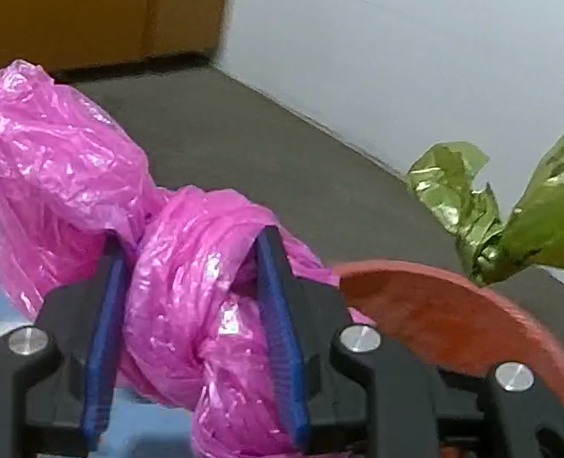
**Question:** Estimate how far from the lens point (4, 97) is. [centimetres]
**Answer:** 11.1 centimetres

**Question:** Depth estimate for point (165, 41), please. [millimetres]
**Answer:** 1845 millimetres

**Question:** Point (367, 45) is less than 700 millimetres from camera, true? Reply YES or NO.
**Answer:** NO

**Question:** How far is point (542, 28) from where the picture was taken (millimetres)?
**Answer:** 1172 millimetres

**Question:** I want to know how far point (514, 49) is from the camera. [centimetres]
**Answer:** 124.8 centimetres

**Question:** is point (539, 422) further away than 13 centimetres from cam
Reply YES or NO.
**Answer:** NO

